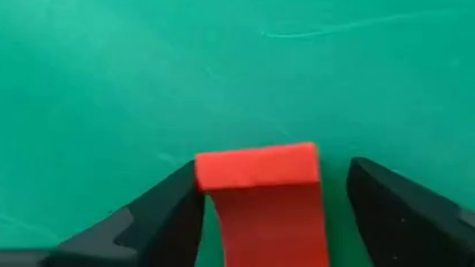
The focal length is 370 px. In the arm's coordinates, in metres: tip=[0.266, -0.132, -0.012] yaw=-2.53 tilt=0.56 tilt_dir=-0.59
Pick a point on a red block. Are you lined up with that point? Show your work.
Red block: at (260, 211)
Spot straight below the gripper: (277, 173)
Error right in the picture: about -0.003 m
Error up in the picture: about -0.010 m
Picture right, in the arm's axes = (cos(yaw), sin(yaw)) = (cos(-2.53), sin(-2.53)) = (-0.819, -0.574)
Picture up, in the arm's axes = (-sin(yaw), cos(yaw)) = (0.574, -0.819)
Move = error right * picture right + error up * picture up = -0.003 * (-0.819, -0.574) + (-0.010) * (0.574, -0.819) = (-0.003, 0.010) m
New position = tip + move = (0.266, -0.132) + (-0.003, 0.010) = (0.263, -0.122) m
Distance to move = sqrt((-0.003)^2 + 0.010^2) = 0.010 m
Lined up (within 0.02 m)? 0.010 < 0.02, so yes
